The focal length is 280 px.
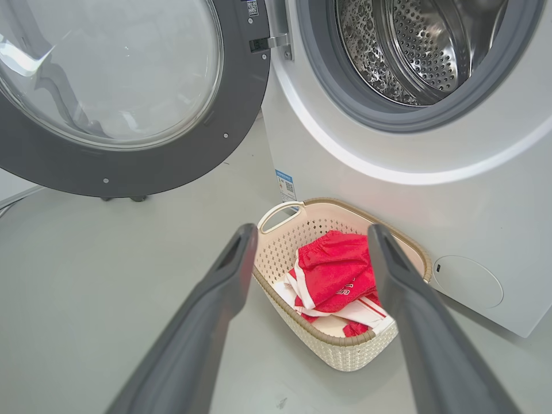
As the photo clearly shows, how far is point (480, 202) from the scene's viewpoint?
0.318 meters

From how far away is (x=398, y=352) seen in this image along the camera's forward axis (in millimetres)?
381

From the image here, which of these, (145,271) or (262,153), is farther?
(262,153)

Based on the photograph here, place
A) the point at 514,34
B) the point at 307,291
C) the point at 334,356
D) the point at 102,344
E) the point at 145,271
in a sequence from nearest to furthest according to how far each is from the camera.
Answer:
the point at 514,34
the point at 334,356
the point at 307,291
the point at 102,344
the point at 145,271

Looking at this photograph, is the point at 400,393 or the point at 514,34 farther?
the point at 400,393

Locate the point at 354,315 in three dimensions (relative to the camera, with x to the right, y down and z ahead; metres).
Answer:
(0.115, 0.162, 0.399)

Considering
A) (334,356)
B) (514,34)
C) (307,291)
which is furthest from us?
(307,291)

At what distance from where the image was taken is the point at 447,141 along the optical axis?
337 mm

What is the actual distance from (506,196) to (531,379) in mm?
247

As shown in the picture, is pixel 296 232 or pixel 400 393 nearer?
pixel 400 393

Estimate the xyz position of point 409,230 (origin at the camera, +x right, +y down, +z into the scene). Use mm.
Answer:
(204, 36, 415)

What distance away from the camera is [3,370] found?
1.599ft

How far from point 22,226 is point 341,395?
41.03 inches

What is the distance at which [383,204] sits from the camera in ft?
1.400

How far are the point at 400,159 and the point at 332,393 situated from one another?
13.30 inches

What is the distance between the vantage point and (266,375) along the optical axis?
397mm

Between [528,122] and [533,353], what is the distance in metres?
0.312

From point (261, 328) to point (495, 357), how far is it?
353 millimetres

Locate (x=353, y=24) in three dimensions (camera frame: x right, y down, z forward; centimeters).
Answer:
(11.4, -27.1, 42.5)

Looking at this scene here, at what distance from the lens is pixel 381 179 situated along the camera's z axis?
0.406 meters

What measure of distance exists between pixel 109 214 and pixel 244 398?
0.721 metres

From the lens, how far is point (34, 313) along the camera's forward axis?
0.590 m

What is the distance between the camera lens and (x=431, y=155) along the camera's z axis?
1.167 feet
